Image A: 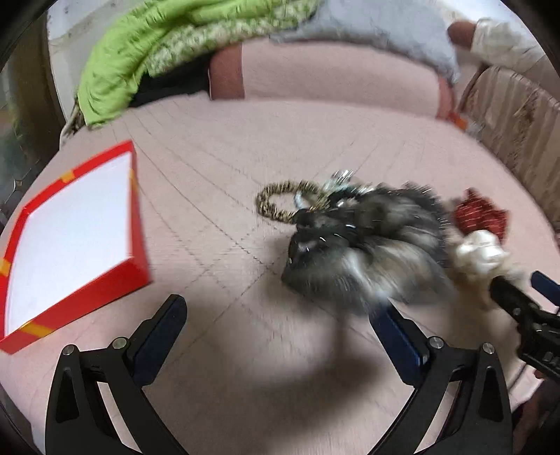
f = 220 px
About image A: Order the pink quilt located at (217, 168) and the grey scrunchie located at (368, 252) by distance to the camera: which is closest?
The grey scrunchie.
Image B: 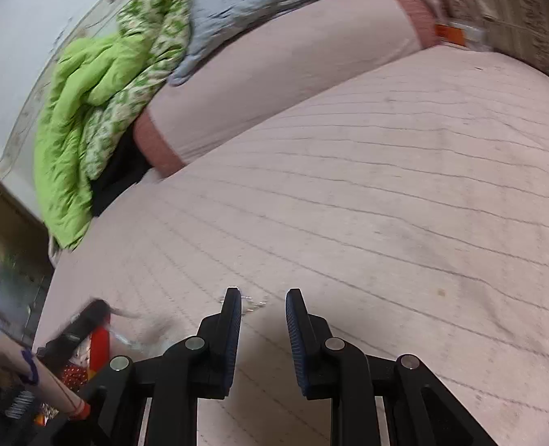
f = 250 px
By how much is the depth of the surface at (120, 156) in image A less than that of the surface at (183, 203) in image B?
5.6 in.
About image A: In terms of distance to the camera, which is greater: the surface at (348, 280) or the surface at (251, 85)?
The surface at (251, 85).
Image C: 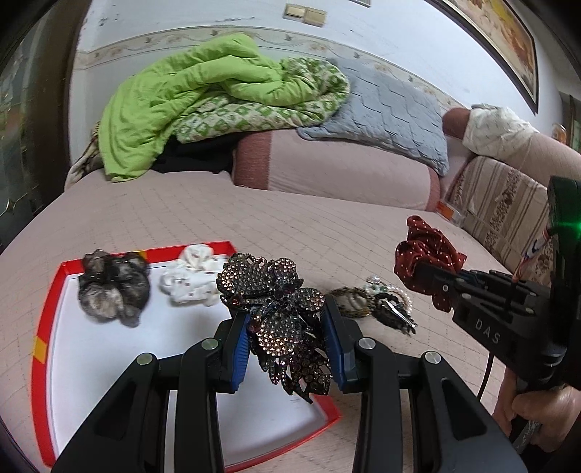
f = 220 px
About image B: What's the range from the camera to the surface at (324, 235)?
~8.8 in.
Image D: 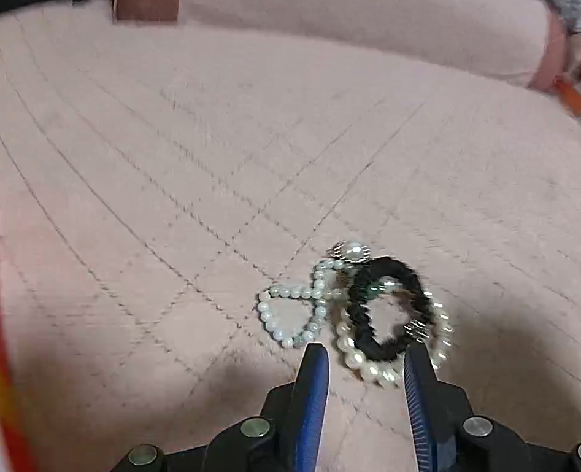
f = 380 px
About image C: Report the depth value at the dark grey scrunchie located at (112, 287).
~6.9 in.
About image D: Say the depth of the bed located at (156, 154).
~9.9 in.
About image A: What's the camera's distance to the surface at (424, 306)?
~5.2 in.
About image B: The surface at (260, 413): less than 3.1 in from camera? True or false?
False.
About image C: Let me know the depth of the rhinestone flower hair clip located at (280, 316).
~3.9 in.
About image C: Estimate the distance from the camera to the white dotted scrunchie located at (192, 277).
~8.4 in.
